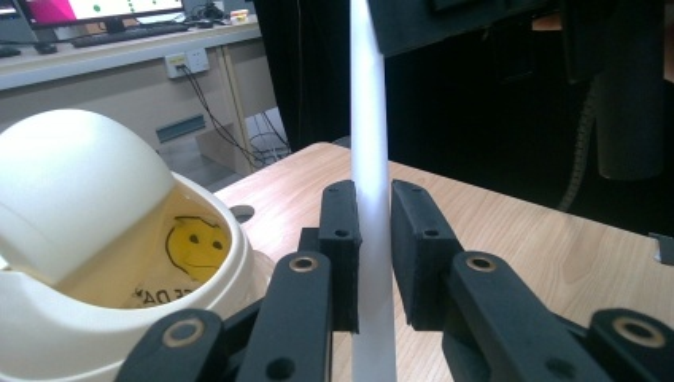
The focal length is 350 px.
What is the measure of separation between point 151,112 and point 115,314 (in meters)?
1.459

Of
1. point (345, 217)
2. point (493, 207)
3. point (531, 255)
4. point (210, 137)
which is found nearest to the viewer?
point (345, 217)

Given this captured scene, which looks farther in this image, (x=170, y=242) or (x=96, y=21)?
(x=96, y=21)

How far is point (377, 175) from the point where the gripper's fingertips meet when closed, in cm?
1.3

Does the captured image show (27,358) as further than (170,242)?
No

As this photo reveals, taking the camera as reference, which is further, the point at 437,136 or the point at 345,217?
the point at 437,136

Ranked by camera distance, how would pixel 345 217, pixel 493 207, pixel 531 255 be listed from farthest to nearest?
pixel 493 207 → pixel 531 255 → pixel 345 217

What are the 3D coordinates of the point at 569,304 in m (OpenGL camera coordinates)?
(0.214, -0.104, -0.315)

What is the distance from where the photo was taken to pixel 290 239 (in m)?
0.430

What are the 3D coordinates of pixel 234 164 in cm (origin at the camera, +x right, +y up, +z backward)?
(-56.8, 14.7, -190.4)

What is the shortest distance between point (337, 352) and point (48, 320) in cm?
21.3

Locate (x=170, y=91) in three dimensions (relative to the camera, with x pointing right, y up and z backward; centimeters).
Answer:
(-68.8, 41.2, -142.0)

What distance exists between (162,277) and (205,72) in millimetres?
1439

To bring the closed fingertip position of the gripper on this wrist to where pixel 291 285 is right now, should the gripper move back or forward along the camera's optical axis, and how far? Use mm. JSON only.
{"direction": "back", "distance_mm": 49}

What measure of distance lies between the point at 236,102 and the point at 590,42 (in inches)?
64.01

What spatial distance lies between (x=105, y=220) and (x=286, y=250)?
0.855 feet

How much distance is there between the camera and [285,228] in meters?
0.450

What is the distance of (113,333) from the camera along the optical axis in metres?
0.147

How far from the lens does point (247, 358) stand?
0.049 meters

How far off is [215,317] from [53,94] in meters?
1.486

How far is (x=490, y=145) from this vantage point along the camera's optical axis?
875 mm

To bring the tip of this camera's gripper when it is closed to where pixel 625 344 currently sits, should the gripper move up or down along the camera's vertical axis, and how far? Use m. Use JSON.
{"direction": "down", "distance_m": 0.016}

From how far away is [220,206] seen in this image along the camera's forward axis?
0.745ft

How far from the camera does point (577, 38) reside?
0.141 metres

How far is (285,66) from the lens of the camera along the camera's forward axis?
1.427 metres

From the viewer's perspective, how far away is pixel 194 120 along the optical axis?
1.532 metres

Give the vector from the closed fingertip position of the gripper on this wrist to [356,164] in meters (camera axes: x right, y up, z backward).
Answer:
(-0.003, 0.017, -0.006)
